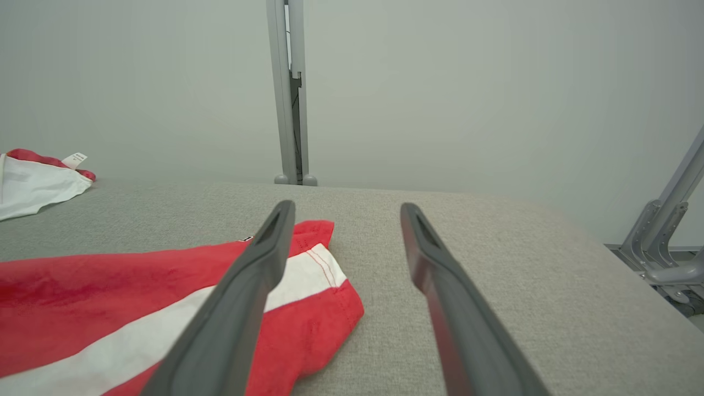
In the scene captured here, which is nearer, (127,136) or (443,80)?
(443,80)

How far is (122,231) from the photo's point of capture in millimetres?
302

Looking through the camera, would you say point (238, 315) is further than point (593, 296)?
No

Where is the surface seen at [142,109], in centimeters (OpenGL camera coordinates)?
(-52.7, 21.8, -66.8)

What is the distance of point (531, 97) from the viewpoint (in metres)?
0.614

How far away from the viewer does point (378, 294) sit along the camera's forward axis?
23.4 cm

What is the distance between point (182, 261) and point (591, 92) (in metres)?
0.835

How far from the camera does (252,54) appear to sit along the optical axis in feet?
1.980

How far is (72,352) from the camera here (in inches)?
6.22

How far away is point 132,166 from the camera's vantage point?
74.4 cm

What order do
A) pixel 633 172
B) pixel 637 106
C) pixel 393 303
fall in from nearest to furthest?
pixel 393 303, pixel 637 106, pixel 633 172

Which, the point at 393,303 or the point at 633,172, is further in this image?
the point at 633,172

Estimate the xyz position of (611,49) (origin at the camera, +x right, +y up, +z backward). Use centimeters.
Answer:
(56.4, 31.5, -55.6)

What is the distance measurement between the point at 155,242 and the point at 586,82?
0.856 metres

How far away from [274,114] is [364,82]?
23.2 centimetres

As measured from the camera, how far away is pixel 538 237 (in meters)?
0.326

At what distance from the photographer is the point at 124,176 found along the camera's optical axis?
76.0 centimetres

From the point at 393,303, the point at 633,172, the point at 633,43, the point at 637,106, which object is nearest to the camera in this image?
the point at 393,303

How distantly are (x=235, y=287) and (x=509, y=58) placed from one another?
71.0 centimetres

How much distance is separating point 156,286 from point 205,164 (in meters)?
0.623

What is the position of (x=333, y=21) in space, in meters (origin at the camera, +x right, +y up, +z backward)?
(-0.038, 0.370, -0.570)

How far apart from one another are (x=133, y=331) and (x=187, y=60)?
64.5 centimetres

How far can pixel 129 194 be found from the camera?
1.275 feet
